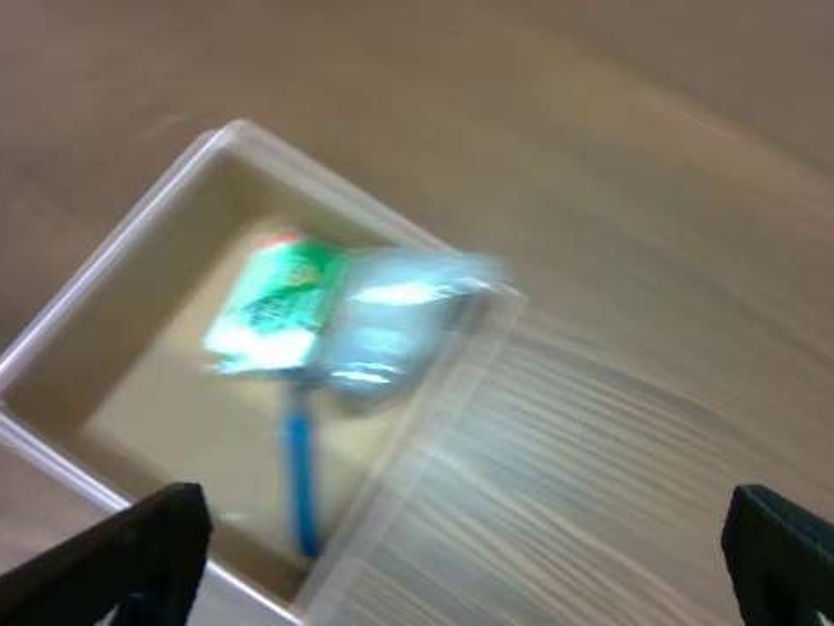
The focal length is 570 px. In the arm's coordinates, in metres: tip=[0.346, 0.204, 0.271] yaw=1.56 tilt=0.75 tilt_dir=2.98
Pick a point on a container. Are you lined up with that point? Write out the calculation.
Container: at (101, 399)
Where the gripper would land if lowered straight down: (397, 499)
Gap right in the picture: about -0.190 m
Gap up in the picture: about 0.058 m
Picture right, in the arm's axes = (cos(yaw), sin(yaw)) = (cos(1.56), sin(1.56)) = (0.011, 1.000)
Picture up, in the arm's axes = (-sin(yaw), cos(yaw)) = (-1.000, 0.011)
Move = gap right * picture right + gap up * picture up = -0.190 * (0.011, 1.000) + 0.058 * (-1.000, 0.011) = (-0.060, -0.189) m
Target = tip + move = (0.346, 0.204) + (-0.060, -0.189) = (0.286, 0.015) m
Distance to move = sqrt((-0.060)^2 + (-0.189)^2) = 0.198 m
Lined up (within 0.02 m)? 0.198 >= 0.02, so no
